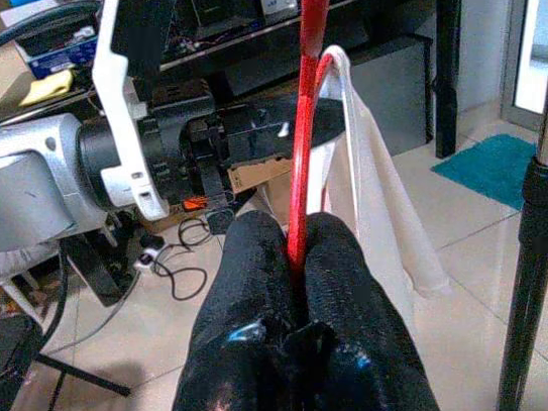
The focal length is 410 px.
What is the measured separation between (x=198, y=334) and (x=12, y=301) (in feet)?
4.794

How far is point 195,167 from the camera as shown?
0.191m

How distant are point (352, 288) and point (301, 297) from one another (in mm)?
10

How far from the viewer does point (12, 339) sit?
2.768ft

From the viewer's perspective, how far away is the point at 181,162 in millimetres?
186

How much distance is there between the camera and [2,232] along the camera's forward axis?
0.187 meters

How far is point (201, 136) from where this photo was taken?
18.7 centimetres

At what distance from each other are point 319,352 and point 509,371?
0.492 m

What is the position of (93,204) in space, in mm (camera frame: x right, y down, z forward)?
(-90, -1, 196)

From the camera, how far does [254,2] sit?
3.451ft

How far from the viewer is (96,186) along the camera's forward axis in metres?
0.191

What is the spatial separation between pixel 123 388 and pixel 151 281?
0.391 m

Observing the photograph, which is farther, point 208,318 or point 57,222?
point 57,222

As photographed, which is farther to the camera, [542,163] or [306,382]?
[542,163]

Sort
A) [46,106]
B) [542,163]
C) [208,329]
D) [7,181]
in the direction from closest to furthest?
[208,329]
[7,181]
[542,163]
[46,106]

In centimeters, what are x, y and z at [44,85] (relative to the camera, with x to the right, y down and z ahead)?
(-61.3, -32.1, 103.7)

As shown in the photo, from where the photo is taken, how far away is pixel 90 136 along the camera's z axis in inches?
7.33

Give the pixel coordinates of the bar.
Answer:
(309, 114)
